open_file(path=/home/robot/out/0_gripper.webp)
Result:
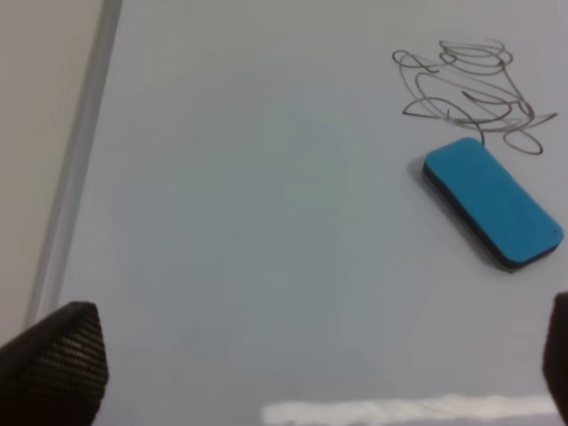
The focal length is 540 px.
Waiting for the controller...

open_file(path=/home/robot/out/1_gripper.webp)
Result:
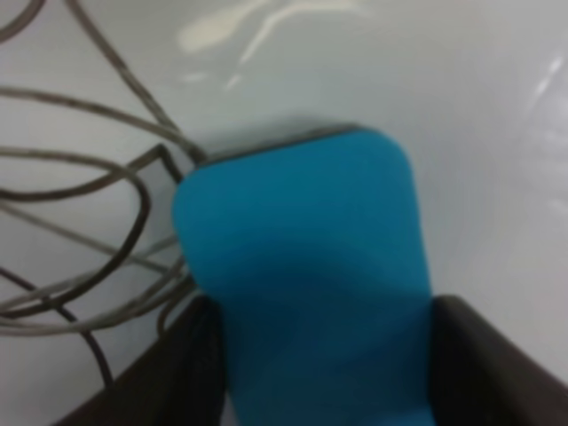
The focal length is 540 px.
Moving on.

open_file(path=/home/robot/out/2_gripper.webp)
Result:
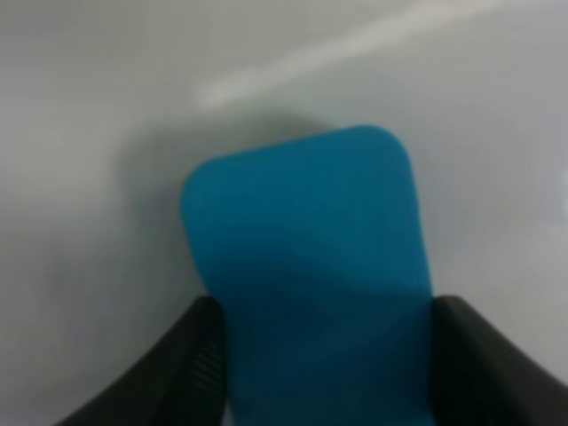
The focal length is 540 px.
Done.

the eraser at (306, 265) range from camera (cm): 11.0
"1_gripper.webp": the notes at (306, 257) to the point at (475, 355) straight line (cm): 3.5
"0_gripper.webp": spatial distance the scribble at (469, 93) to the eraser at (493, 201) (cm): 12.3
